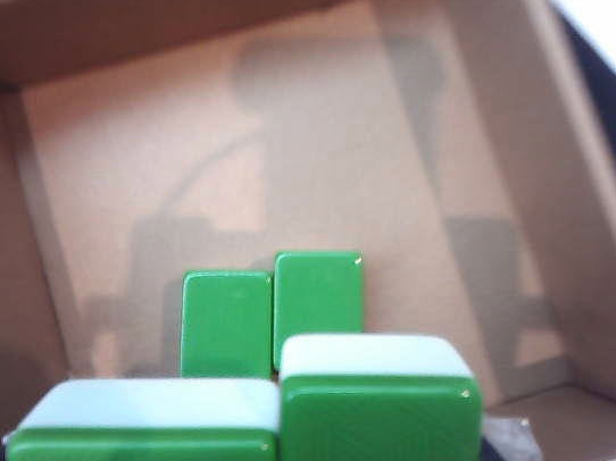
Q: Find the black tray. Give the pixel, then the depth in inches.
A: not in frame
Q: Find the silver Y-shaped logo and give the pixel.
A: no silver Y-shaped logo in view
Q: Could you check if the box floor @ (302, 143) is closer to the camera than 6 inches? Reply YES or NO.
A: NO
